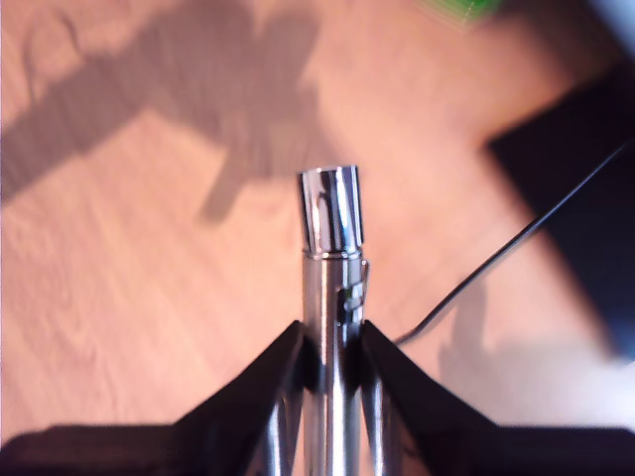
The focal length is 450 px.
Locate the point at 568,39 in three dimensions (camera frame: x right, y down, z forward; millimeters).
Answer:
(202, -165, 375)

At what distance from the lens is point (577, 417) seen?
30.2 centimetres

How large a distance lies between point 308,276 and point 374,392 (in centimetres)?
3.3

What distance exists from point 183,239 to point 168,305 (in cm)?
5.2

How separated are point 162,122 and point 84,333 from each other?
0.177m

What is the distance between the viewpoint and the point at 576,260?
12.81 inches

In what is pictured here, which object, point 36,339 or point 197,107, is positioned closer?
point 36,339

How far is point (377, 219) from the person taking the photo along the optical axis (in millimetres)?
345

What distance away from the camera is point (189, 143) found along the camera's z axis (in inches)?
14.56

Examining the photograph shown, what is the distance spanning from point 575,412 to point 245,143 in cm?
30.9

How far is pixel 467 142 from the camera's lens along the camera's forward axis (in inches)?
14.05

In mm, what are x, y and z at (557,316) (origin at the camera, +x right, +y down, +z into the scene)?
(165, 56, 320)

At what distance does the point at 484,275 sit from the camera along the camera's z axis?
33.0 cm

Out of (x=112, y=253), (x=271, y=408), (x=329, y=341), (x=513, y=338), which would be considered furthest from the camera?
(x=112, y=253)

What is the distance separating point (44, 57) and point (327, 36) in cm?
25.0

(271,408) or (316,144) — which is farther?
(316,144)

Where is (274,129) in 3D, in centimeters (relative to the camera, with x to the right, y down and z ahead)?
(-4.0, -8.9, 36.9)

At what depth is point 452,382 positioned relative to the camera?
31.2 cm

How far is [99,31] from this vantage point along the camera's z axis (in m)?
0.402

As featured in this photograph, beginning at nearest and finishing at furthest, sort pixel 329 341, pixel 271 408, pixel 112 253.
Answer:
pixel 271 408
pixel 329 341
pixel 112 253

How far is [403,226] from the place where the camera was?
342mm

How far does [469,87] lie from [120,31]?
0.306m

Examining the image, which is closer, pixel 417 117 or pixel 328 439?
pixel 328 439
